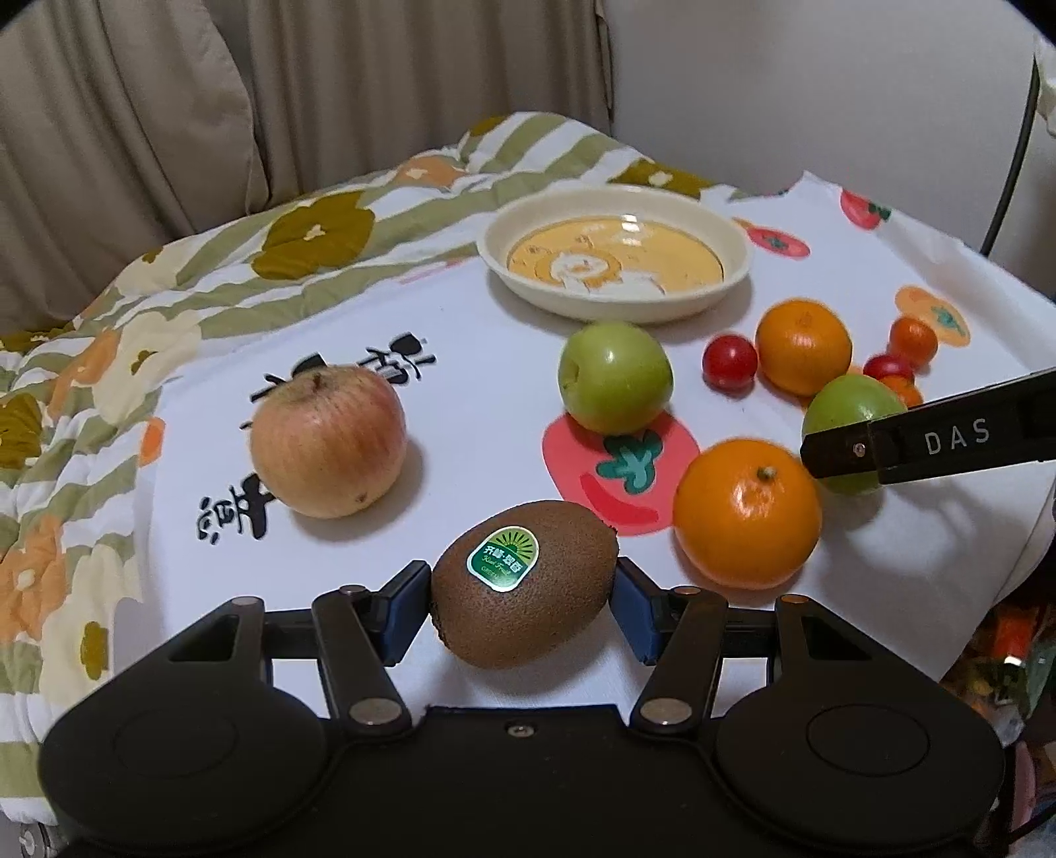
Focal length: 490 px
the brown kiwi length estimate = 0.060 m.
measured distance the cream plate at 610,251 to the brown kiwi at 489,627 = 0.313 m.
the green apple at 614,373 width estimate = 0.055 m.
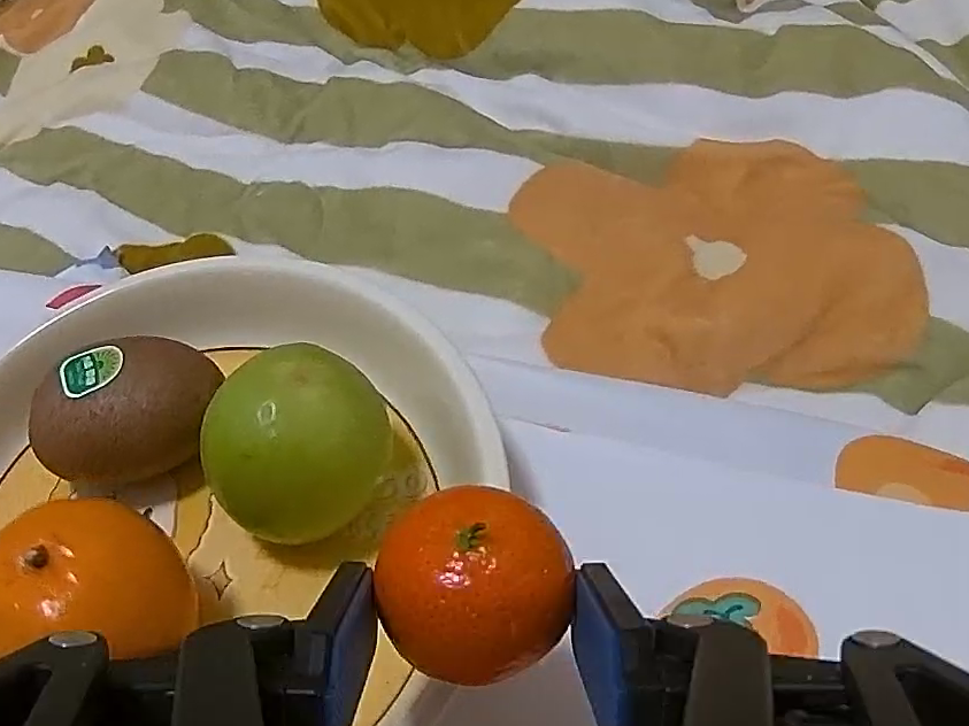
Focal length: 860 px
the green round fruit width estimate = 0.053 m.
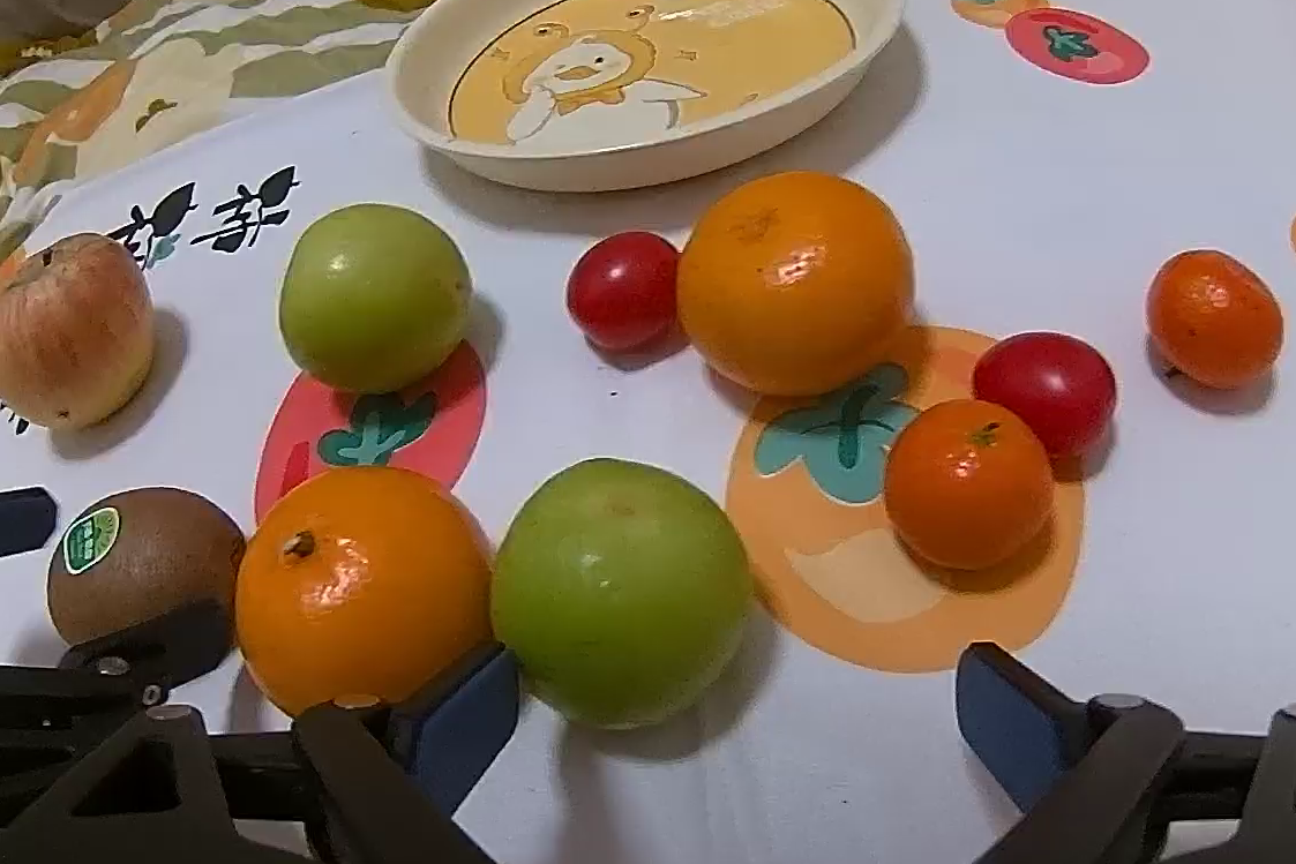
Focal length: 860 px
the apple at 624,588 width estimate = 0.050 m.
